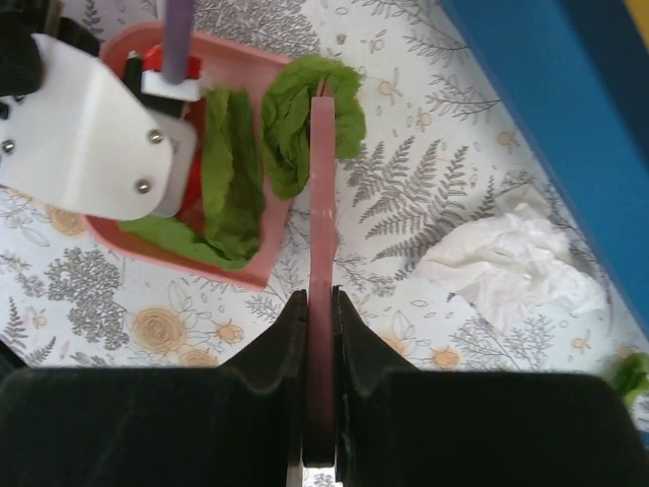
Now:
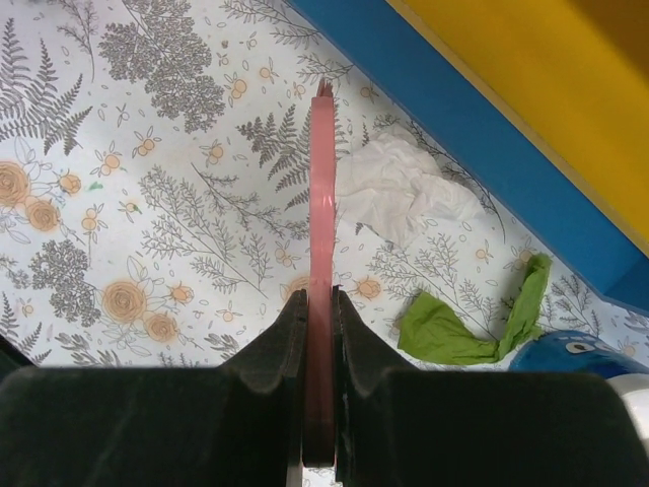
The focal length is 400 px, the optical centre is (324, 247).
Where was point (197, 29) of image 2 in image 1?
[307, 11]
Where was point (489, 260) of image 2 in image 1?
[585, 350]
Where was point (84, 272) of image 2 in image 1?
[114, 290]
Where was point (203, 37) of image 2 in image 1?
[313, 22]
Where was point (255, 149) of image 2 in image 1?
[351, 183]
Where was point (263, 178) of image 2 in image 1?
[354, 219]
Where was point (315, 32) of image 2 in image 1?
[463, 47]
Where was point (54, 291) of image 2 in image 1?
[74, 306]
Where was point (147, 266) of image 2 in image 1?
[193, 296]
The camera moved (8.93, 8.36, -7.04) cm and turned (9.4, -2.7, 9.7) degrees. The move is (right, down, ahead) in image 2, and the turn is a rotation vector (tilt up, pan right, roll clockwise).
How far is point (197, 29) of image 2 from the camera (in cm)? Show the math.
In image 1: (307, 11)
Lens distortion: small
With the camera's turn undone = (307, 11) rotated by (-9.4, 2.7, -9.7) degrees = (295, 97)
Disparity in x = 295 − 197 = 98 px
Pixels from centre = 295 − 324 = -29 px
Depth = (focal length × move right − pixels from centre × move ahead) / disparity = (400 × 8.93 − (-29) × (-7.04)) / 98 = (3572 − 204.16) / 98 = 3367.84 / 98 = 34.4 cm
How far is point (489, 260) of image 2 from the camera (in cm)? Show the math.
In image 1: (585, 350)
Lens distortion: small
With the camera's turn undone = (585, 350) rotated by (-9.4, 2.7, -9.7) degrees = (648, 376)
Disparity in x = 648 − 489 = 159 px
Pixels from centre = 648 − 324 = 324 px
Depth = (focal length × move right − pixels from centre × move ahead) / disparity = (400 × 8.93 − 324 × (-7.04)) / 159 = (3572 − (-2280.96)) / 159 = 5852.96 / 159 = 36.8 cm
